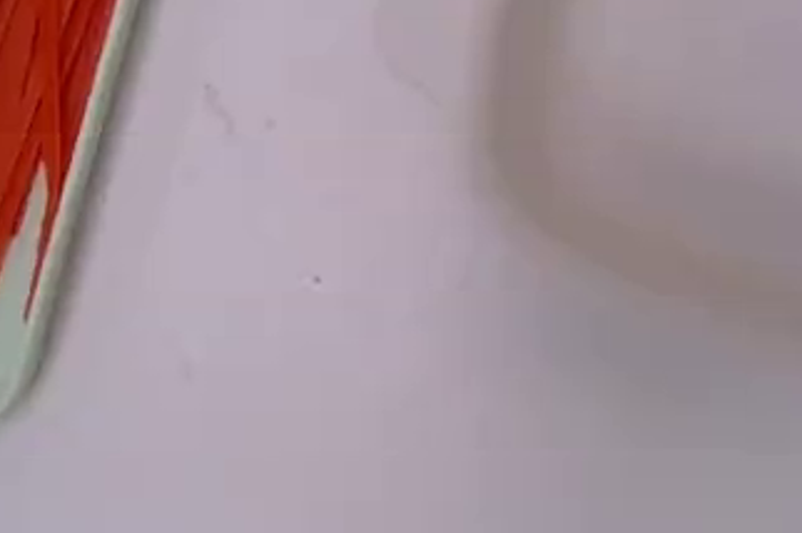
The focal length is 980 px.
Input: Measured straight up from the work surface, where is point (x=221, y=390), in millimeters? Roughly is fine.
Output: 0 mm
